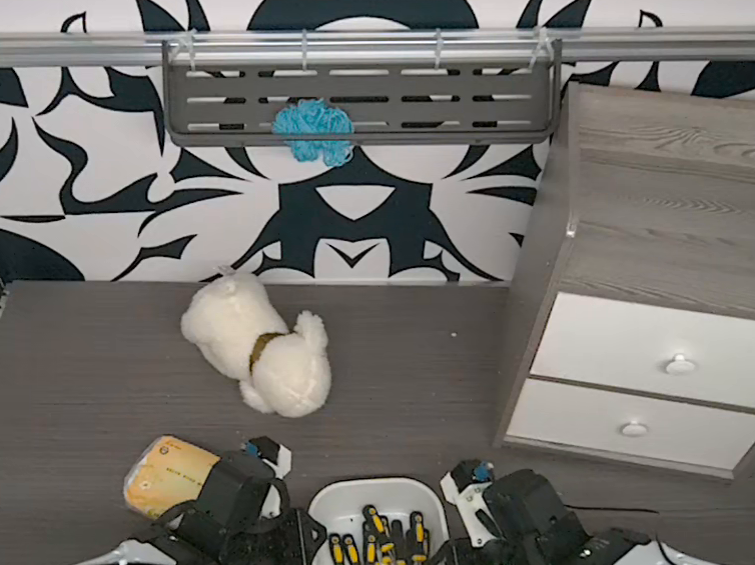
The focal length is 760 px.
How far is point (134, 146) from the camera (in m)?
1.071
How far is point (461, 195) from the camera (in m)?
1.142
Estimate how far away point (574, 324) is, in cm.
79.5
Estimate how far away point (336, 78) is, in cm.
96.1
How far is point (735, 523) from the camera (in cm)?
98.1
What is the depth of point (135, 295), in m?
1.235
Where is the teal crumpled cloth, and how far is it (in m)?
(318, 129), 0.928 m
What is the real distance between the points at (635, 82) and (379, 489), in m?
0.642
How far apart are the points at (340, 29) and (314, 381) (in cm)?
44.9
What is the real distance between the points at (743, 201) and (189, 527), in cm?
72.1
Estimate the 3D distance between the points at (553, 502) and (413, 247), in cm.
59.8
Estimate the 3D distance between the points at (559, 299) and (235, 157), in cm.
52.9
